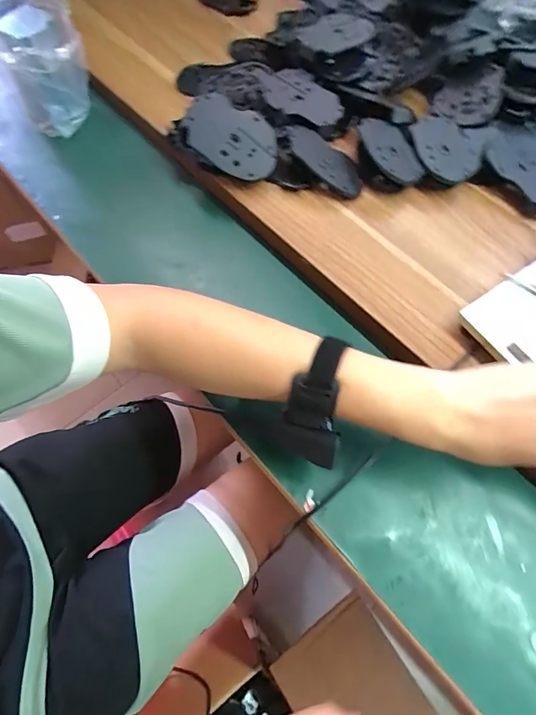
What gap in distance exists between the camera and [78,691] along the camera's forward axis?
1.224 ft

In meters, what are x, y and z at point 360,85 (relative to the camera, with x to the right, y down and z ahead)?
(0.129, -0.381, 0.535)

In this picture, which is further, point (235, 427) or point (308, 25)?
point (308, 25)

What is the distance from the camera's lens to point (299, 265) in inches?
17.09

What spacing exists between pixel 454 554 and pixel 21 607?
1.390 feet

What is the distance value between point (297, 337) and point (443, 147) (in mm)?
370

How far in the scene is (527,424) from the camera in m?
0.263

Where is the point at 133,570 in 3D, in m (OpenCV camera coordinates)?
(-0.156, 0.246, 0.435)

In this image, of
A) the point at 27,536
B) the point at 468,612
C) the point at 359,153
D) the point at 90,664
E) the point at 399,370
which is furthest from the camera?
the point at 359,153

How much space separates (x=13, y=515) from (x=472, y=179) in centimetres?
67.9

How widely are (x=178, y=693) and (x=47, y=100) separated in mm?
862

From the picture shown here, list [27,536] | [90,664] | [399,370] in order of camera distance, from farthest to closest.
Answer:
[27,536], [90,664], [399,370]

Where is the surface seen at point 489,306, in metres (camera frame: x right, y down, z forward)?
(0.219, -0.051, 0.385)

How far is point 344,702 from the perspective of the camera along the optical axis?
0.567m

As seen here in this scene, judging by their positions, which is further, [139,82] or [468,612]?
[139,82]

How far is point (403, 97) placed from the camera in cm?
55.2

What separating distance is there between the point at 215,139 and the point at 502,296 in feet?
1.135

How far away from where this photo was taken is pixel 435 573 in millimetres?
332

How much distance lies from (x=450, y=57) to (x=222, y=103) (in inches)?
14.06

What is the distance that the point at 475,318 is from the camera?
37.7 cm

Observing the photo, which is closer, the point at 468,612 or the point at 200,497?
the point at 468,612

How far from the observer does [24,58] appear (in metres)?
0.408

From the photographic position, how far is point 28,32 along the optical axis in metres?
0.417
